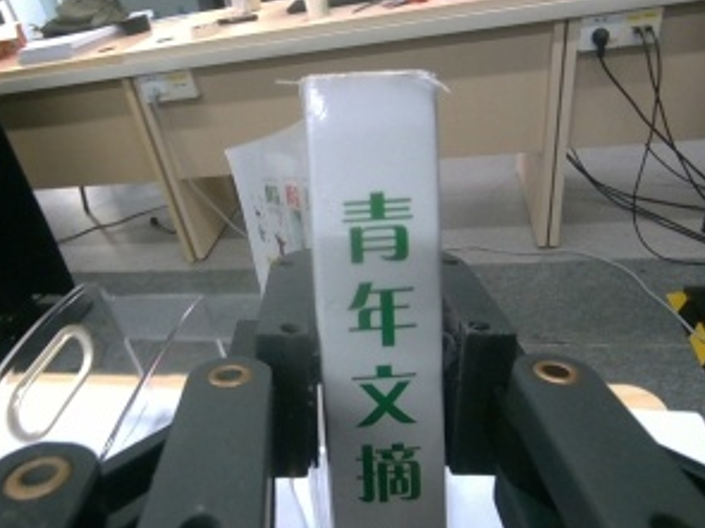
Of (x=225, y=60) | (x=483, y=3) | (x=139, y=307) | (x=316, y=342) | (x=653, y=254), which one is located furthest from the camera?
(x=653, y=254)

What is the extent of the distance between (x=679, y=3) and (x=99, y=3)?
170.9 centimetres

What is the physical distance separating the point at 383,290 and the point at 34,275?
1.658 meters

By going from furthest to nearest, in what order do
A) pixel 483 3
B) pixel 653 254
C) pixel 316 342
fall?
pixel 653 254
pixel 483 3
pixel 316 342

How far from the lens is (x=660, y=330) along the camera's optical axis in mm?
1328

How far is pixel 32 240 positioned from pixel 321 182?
1.569 m

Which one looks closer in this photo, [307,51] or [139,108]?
[307,51]

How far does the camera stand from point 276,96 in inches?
57.22

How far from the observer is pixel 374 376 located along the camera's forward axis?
0.258 feet

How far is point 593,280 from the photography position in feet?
4.956

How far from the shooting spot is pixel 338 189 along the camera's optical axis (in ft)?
0.249

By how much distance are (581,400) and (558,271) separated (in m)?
1.601

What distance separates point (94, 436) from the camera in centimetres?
42.2

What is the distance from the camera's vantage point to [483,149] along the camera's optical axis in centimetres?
149.8

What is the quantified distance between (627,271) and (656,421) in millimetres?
1283

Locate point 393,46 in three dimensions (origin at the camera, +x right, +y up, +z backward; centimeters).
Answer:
(10.2, 56.2, -134.1)

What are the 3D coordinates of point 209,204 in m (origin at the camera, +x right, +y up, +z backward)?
(-0.522, 0.217, -1.852)

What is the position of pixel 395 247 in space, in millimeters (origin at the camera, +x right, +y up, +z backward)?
(6, 3, -77)

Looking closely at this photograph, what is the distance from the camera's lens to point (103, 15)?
1.680 meters

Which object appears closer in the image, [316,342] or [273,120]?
[316,342]

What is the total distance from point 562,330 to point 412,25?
0.858 m

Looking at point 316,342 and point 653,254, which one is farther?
point 653,254

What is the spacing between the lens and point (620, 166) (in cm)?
199.1
